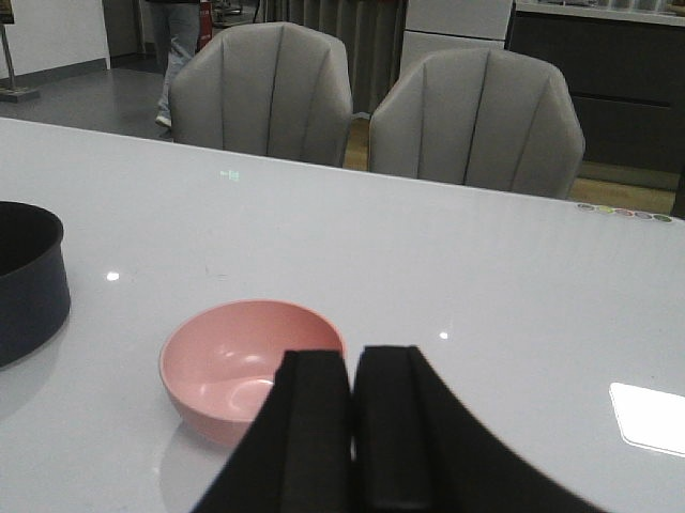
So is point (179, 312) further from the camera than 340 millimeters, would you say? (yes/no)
yes
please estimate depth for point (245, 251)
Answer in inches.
24.9 inches
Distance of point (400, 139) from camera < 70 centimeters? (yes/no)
no
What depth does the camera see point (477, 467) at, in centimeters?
7.4 centimeters
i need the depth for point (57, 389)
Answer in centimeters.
41.8 centimeters
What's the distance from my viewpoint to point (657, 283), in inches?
24.9 inches
